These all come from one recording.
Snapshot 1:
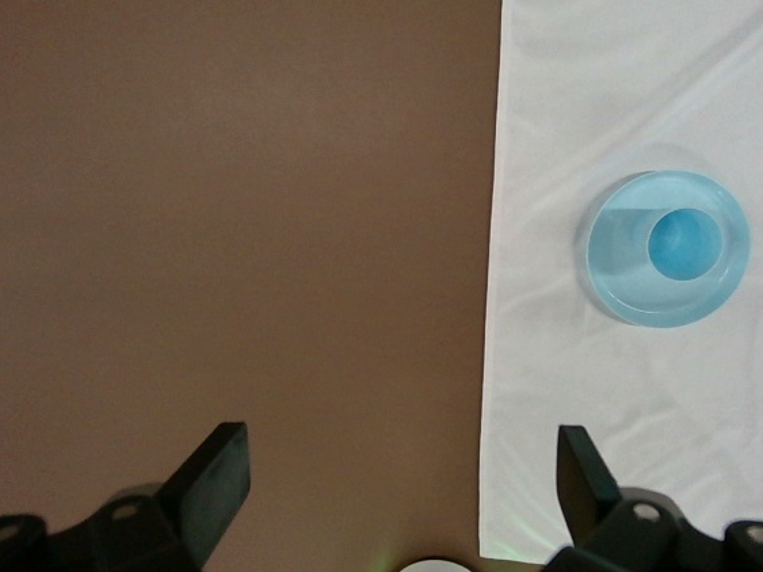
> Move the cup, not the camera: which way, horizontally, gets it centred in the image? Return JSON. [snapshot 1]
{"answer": "left"}
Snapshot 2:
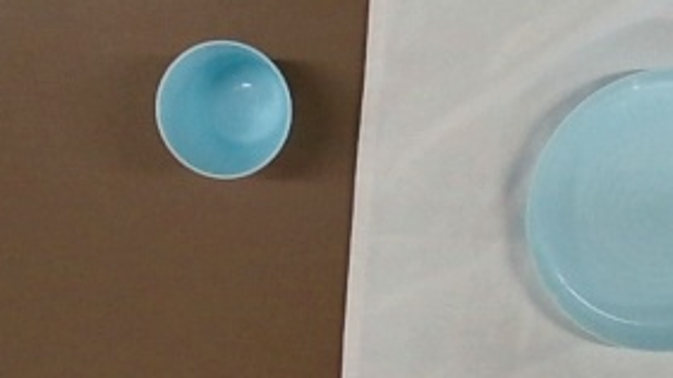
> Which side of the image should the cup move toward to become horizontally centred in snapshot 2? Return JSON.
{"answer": "right"}
